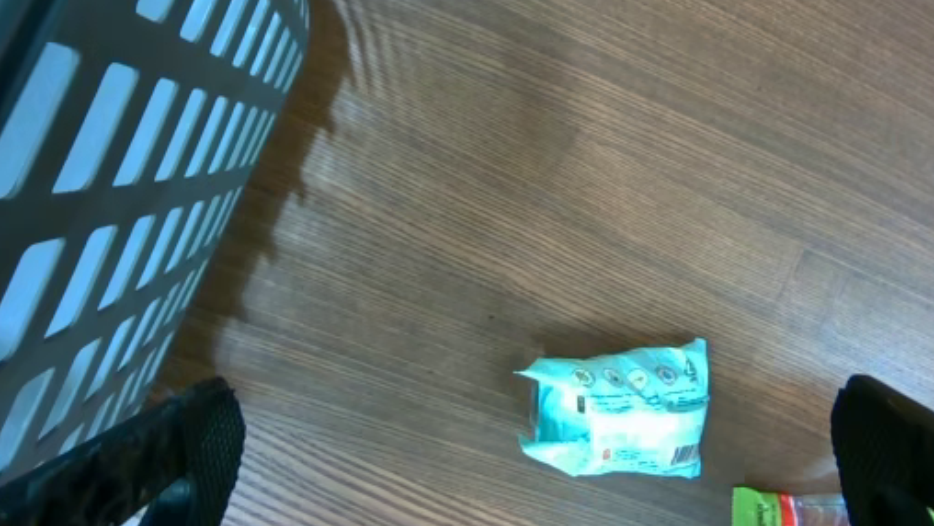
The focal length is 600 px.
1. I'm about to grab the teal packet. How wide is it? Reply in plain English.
The breadth of the teal packet is about 60 millimetres.
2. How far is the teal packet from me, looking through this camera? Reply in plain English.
By my estimate, the teal packet is 311 millimetres from the camera.
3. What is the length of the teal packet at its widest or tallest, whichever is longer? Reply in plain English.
Along its longest axis, the teal packet measures 97 millimetres.
